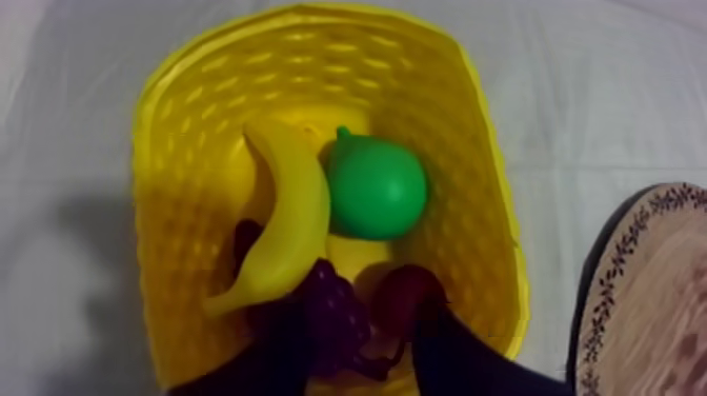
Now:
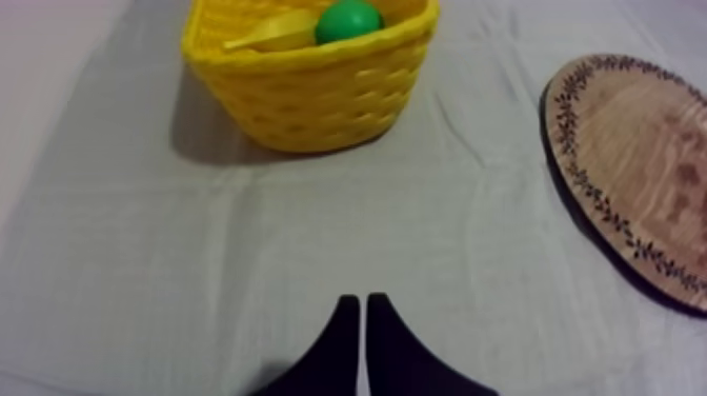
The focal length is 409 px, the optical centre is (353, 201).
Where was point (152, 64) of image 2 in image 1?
[87, 169]
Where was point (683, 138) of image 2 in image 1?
[700, 298]
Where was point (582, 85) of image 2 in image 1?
[631, 248]
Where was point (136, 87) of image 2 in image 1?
[78, 217]
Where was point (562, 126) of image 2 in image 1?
[595, 323]
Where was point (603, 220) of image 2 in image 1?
out of view
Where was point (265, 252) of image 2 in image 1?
out of view
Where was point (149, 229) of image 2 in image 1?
out of view
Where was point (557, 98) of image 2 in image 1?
[602, 279]
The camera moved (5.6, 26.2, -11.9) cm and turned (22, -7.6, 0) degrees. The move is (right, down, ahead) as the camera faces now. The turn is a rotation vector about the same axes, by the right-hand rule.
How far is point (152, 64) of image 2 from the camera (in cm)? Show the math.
Match in image 1: (87, 169)
Lens distortion: too large to triangulate
Depth ≈ 43.8 cm
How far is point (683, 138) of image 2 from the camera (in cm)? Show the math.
Match in image 1: (700, 298)
Lens distortion: too large to triangulate
Depth ≈ 30.8 cm
